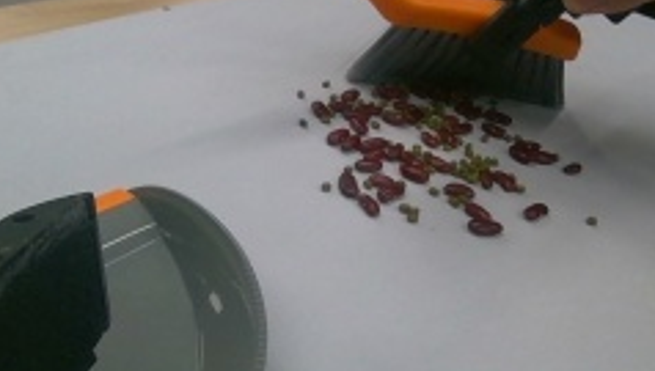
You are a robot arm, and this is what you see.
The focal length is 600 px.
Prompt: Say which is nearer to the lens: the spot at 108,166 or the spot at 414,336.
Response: The spot at 414,336

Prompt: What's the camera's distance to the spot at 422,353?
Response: ~22.3 centimeters

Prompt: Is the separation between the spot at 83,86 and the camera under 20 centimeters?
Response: Nope

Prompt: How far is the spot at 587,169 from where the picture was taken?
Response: ~34.1 centimeters

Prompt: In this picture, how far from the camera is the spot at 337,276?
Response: ~25.0 centimeters

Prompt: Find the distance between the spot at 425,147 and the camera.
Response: ~34.0 centimeters

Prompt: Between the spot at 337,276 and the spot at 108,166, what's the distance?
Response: ~12.6 centimeters

